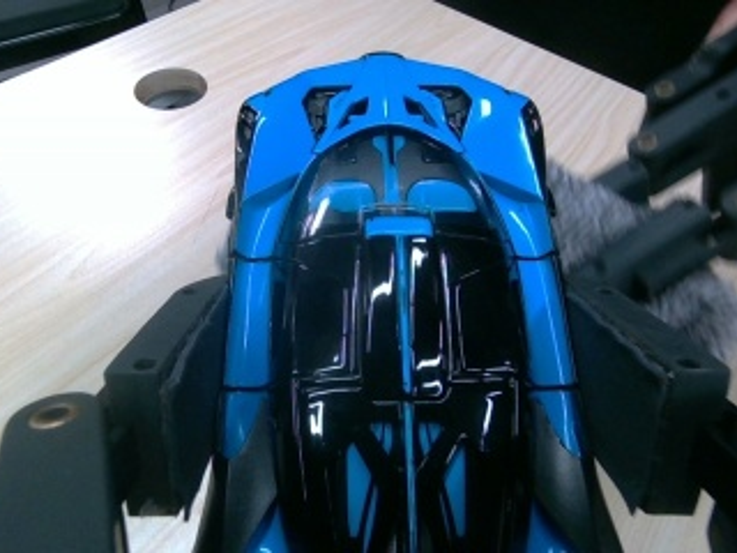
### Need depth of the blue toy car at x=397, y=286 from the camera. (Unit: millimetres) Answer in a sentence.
The estimated depth of the blue toy car at x=397, y=286 from the camera is 81 millimetres.

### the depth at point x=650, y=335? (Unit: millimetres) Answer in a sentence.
Point x=650, y=335 appears at a camera distance of 72 millimetres.

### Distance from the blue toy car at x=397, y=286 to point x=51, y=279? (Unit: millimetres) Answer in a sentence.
In the real scene, point x=51, y=279 and the blue toy car at x=397, y=286 are separated by 231 millimetres, point to point.

